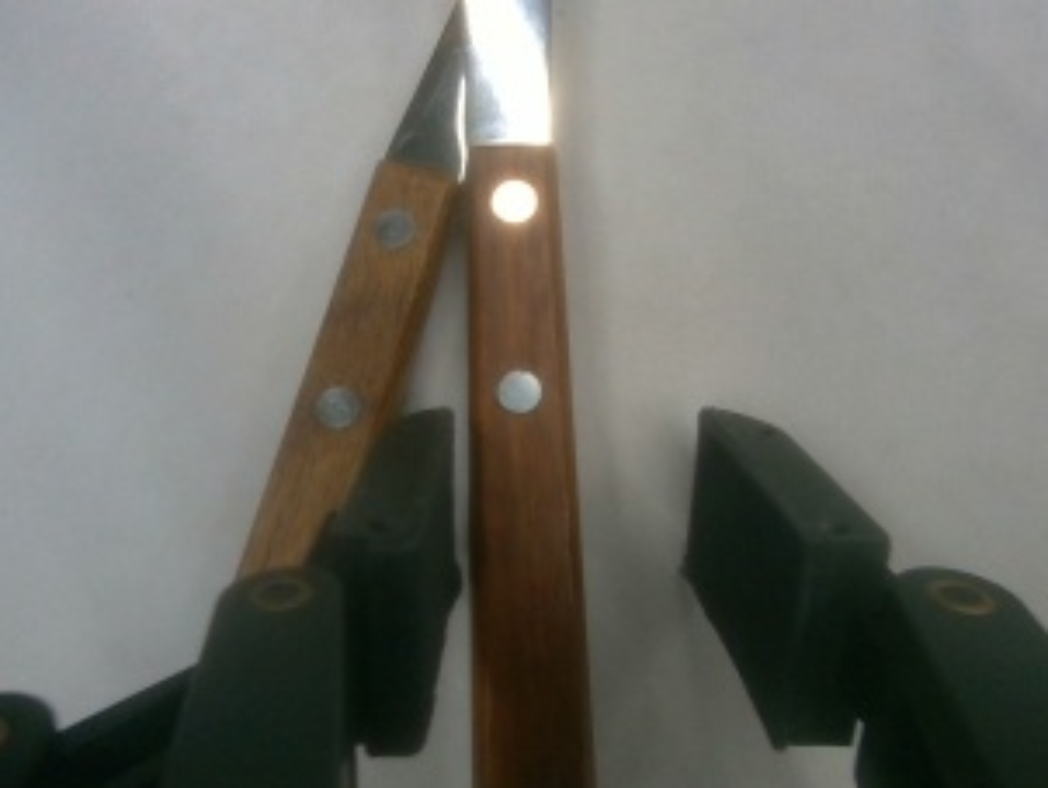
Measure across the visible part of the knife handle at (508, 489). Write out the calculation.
Real span ≈ 1.2 cm
Edges: (471, 490), (575, 488)
Span in the image = √((575 - 471)² + (490 - 488)²) = 104 px
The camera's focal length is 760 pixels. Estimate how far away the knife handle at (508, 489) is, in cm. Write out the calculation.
Distance = focal length · real span / span in the image = 760 · 1.2 / 104 = 8.8 cm
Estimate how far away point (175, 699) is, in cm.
6.4
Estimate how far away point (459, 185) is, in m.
0.099
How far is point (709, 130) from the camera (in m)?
0.121
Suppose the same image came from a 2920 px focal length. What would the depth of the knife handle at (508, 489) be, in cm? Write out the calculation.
Distance = focal length · real span / span in the image = 2920 · 1.2 / 104 = 33.7 cm
